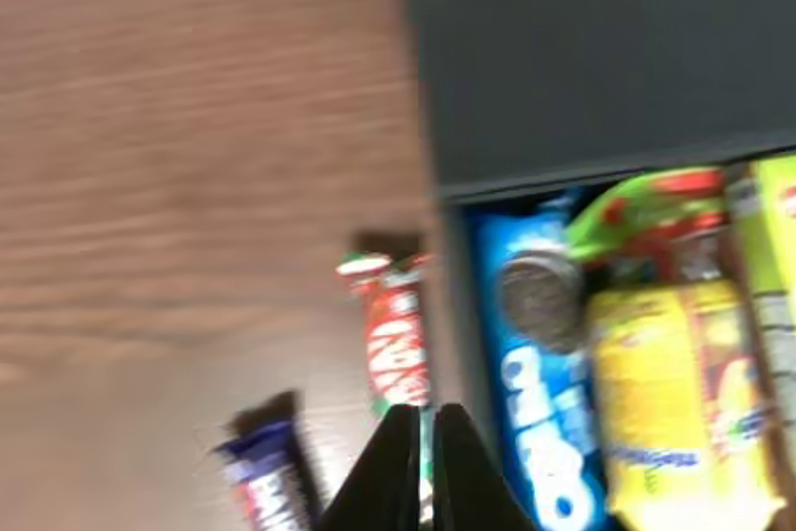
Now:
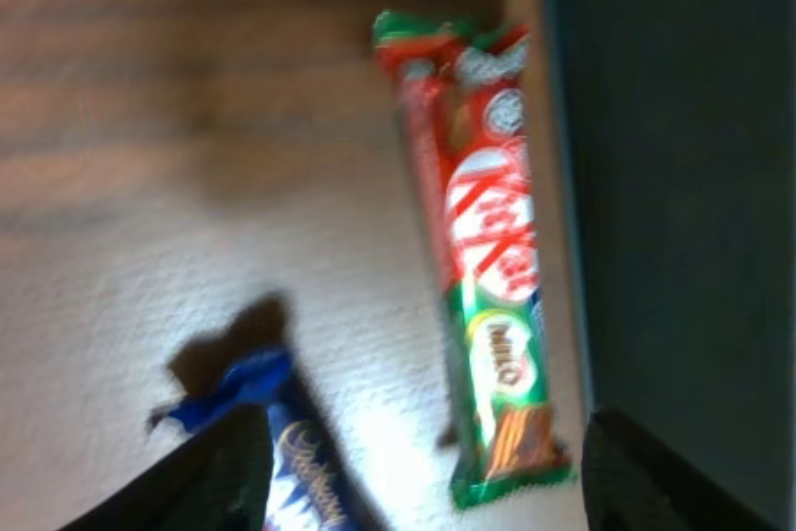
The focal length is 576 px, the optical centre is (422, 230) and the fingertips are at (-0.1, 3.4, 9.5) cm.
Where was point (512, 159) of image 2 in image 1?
[410, 327]
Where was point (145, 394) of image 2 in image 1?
[212, 439]
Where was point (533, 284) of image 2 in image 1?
[425, 399]
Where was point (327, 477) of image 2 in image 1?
[304, 501]
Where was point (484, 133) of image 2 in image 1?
[393, 312]
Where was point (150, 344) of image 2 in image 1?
[220, 412]
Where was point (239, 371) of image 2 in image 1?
[262, 431]
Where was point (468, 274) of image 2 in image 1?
[382, 390]
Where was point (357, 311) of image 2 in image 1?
[333, 408]
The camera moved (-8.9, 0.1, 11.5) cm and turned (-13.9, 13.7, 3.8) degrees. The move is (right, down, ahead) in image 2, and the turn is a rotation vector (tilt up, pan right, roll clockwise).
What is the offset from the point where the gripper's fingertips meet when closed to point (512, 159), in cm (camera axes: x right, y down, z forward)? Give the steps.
Same point in image 1: (410, 327)
Lens distortion: small
With the camera's turn undone = (410, 327) rotated by (13.9, -13.7, -3.8) degrees = (271, 192)
Parallax in x = 271 - 512 = -241 px
Pixels from centre = 271 - 422 = -151 px
Depth = (focal length * move right - pixels from centre * move ahead) / parallax = (576 * (-8.9) - (-151) * 11.5) / (-241) = (-5126.4 - (-1736.5)) / (-241) = -3389.9 / (-241) = 14.1 cm
Right of the camera = (x - centre x) * depth / focal length = (512 - 422) * 14.1 / 576 = 2.2 cm
Down from the camera = (y - centre y) * depth / focal length = (159 - 230) * 14.1 / 576 = -1.7 cm
From the fingertips = (right, down, depth) - fingertips = (2.2, -1.7, 14.1) - (-0.1, 3.4, 9.5) = (2.3, -5.1, 4.6) cm
Between the fingers? no
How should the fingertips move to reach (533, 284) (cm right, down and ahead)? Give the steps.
Same point in image 1: (425, 399)
Lens distortion: small
With the camera's turn undone = (425, 399) rotated by (13.9, -13.7, -3.8) degrees = (294, 261)
Parallax in x = 294 - 533 = -239 px
Pixels from centre = 294 - 422 = -128 px
Depth = (focal length * move right - pixels from centre * move ahead) / parallax = (576 * (-8.9) - (-128) * 11.5) / (-239) = (-5126.4 - (-1472)) / (-239) = -3654.4 / (-239) = 15.3 cm
Right of the camera = (x - centre x) * depth / focal length = (533 - 422) * 15.3 / 576 = 2.9 cm
Down from the camera = (y - centre y) * depth / focal length = (284 - 230) * 15.3 / 576 = 1.4 cm
From the fingertips = (right, down, depth) - fingertips = (2.9, 1.4, 15.3) - (-0.1, 3.4, 9.5) = (3.0, -2.0, 5.8) cm
Between the fingers? no
